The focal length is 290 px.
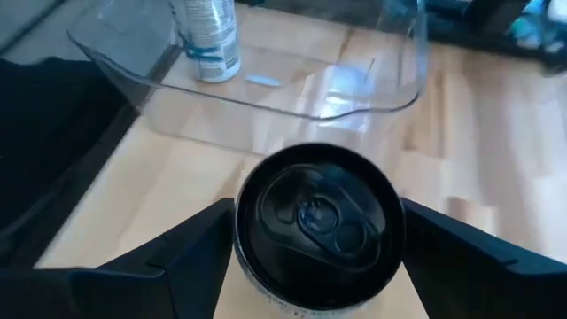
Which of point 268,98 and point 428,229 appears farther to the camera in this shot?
point 268,98

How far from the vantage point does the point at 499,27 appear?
1.153ft

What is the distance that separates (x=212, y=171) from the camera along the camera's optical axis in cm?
27.3

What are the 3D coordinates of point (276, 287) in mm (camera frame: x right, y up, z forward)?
(-4, -40, 89)

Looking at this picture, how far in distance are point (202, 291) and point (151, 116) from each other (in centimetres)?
24.0

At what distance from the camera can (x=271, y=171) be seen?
0.328 feet

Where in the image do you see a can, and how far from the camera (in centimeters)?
(208, 35), 26.6 centimeters

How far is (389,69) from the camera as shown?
0.353 m

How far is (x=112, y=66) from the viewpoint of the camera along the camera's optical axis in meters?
0.207

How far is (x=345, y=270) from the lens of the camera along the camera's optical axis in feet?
0.297

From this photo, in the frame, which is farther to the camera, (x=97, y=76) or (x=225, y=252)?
(x=97, y=76)

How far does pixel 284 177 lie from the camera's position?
0.101 metres

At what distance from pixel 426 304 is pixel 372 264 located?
1.8cm

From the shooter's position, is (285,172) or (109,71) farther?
(109,71)

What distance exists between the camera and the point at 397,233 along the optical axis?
94 millimetres

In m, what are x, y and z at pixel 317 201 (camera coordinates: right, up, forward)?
(0.010, -0.014, 0.098)

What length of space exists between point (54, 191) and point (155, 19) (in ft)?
0.697

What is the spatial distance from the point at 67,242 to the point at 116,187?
0.184ft
